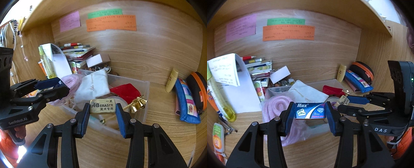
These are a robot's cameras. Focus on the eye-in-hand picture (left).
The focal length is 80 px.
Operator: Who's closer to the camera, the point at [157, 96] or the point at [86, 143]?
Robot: The point at [86, 143] sits closer.
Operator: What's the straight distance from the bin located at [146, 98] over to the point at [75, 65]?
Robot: Roughly 270 mm.
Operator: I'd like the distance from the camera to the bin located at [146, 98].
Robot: About 160 mm.
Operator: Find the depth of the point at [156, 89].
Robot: Approximately 274 mm.
